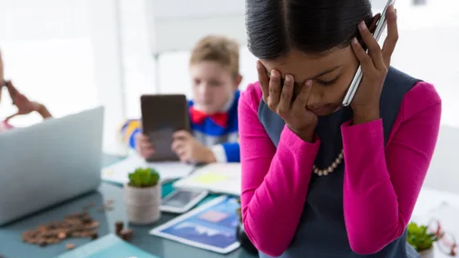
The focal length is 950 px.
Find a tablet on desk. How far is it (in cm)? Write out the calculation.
Location: (163, 123)
Opposite edges: (161, 161), (165, 94)
Apparent size = √((165 - 161)² + (161 - 94)²) = 67 px
Real size ≈ 16.4 cm
Depth = focal length · real size / apparent size = 950 · 16.4 / 67 = 232.5 cm
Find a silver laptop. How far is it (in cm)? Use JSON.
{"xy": [42, 168], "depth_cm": 203.5}
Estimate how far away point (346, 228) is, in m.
1.526
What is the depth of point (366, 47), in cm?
144.9
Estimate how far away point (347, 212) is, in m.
1.498
